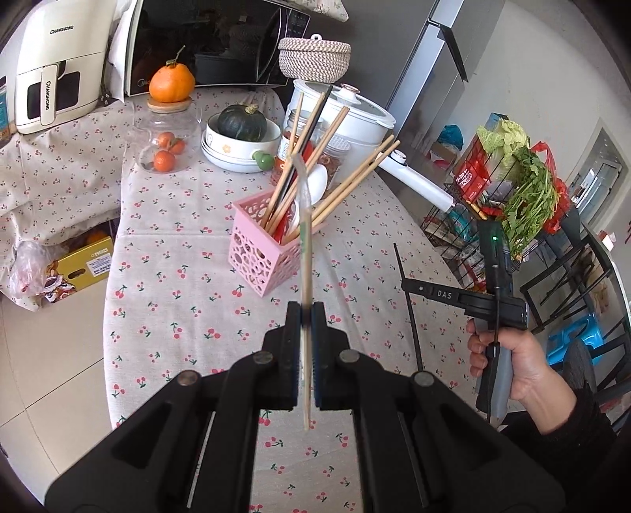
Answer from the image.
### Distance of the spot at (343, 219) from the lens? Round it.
45 cm

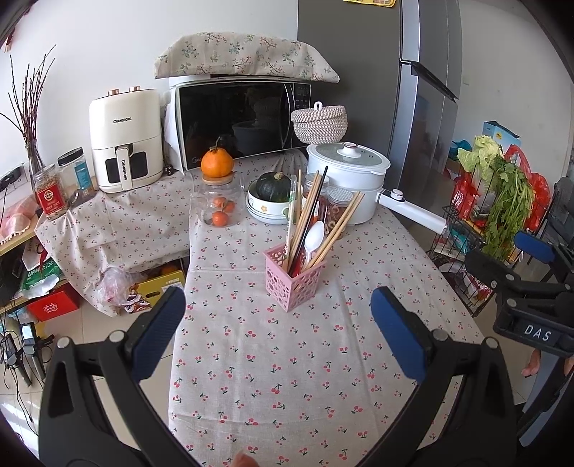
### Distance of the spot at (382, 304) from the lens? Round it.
10 cm

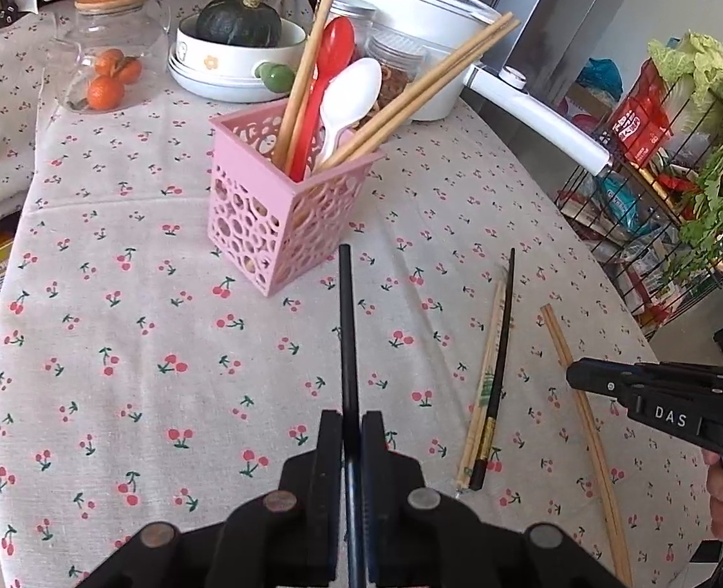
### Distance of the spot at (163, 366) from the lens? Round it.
21 cm

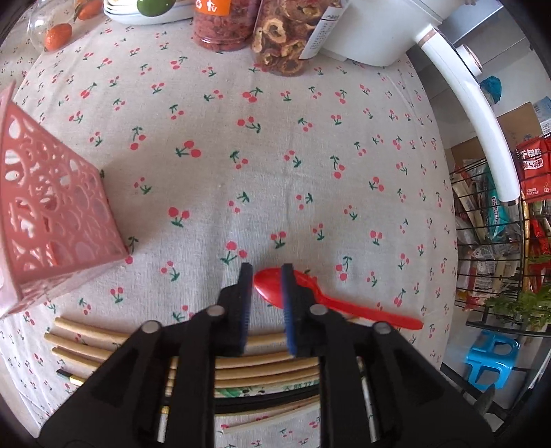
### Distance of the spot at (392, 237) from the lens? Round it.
16 cm

